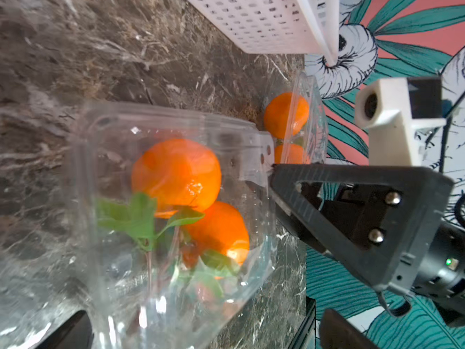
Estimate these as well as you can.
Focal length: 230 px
<question>Should the gripper move right or left so that it ends up closer to the white perforated basket located at 275,20?</question>
<answer>Right</answer>
<question>To move the white perforated basket located at 275,20 onto the spot where the orange located at 277,110 is, which way and how far in camera left/right, up/down and forward/back?</question>
<answer>Right by 3.9 centimeters, down by 4.0 centimeters, forward by 11.8 centimeters</answer>
